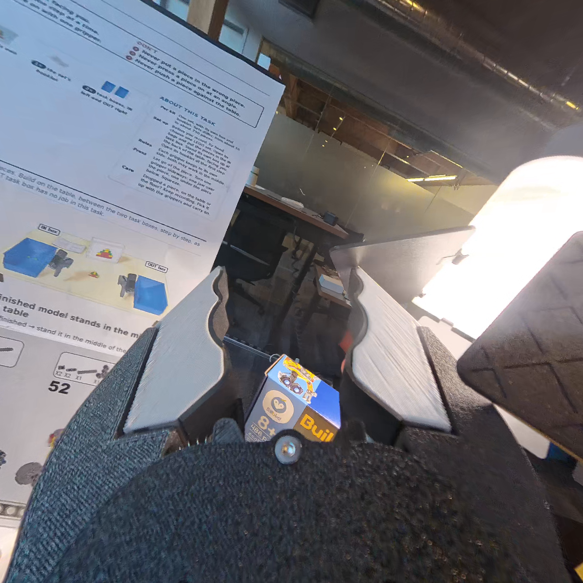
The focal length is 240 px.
**Question:** Depth to the point at (523, 155), please. Measure in meters.
**Answer:** About 2.87 m

**Question:** Which of the point at (56, 528) and the point at (283, 289) is at the front, depth-wise?
**Answer:** The point at (56, 528)

**Question:** The point at (576, 96) is how far from the camera, in meters?
**Answer:** About 2.23 m

**Question:** what depth is the point at (382, 103) at
Measure in meters.
**Answer:** About 2.92 m

